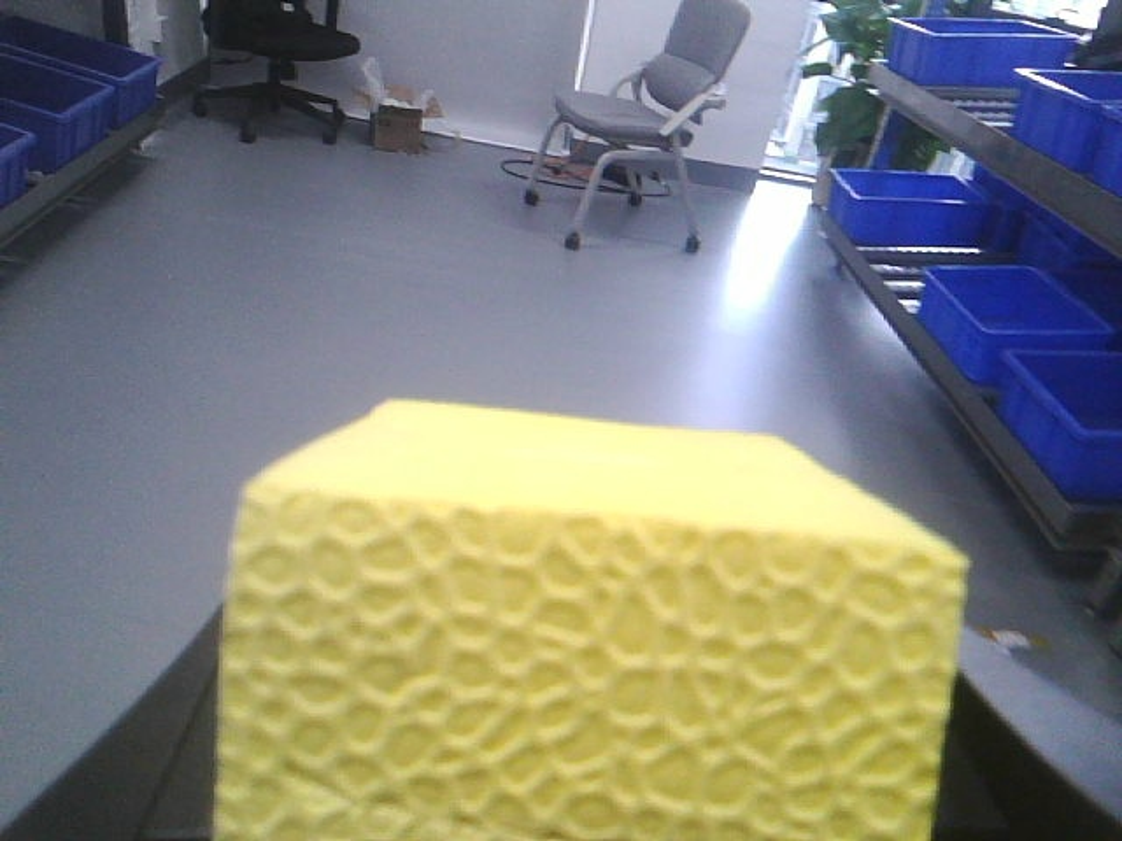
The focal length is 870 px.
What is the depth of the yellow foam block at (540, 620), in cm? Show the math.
True span ≈ 5.9 cm
Endpoints: (223, 620), (961, 620)
Span in pixels = 961 - 223 = 738 px
Distance = focal length × true span / span in pixels = 870 × 5.9 / 738 = 7.0 cm
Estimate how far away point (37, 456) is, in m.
1.704
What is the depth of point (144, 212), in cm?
279.1
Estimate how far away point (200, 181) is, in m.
3.108
